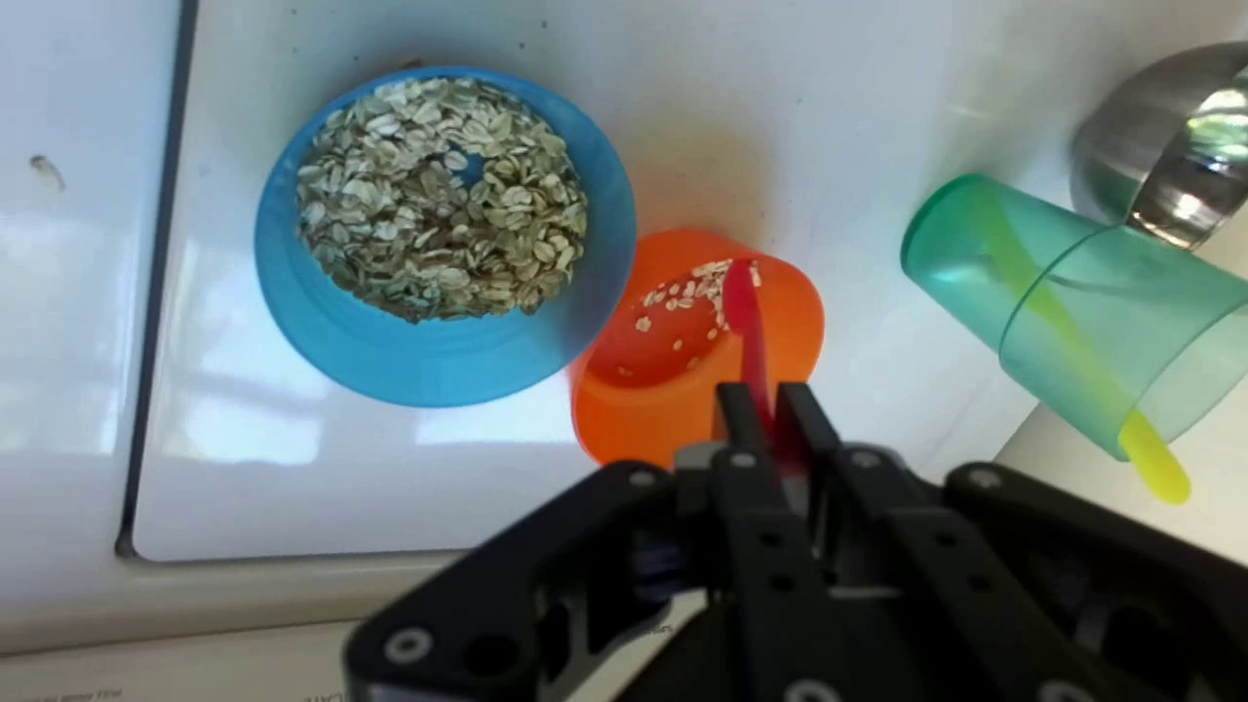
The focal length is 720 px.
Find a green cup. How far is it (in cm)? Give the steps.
Location: (1107, 315)
Edges: (1031, 391), (1113, 227)
Apparent size = √((1113 - 1031)² + (391 - 227)²) = 183 px
Actual size ≈ 7.8 cm
Depth = focal length · actual size / apparent size = 720 · 7.8 / 183 = 30.7 cm
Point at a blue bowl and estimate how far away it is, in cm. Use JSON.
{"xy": [431, 364], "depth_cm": 26.8}
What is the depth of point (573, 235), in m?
0.265
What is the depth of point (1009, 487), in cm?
11.7
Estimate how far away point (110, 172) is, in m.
0.218
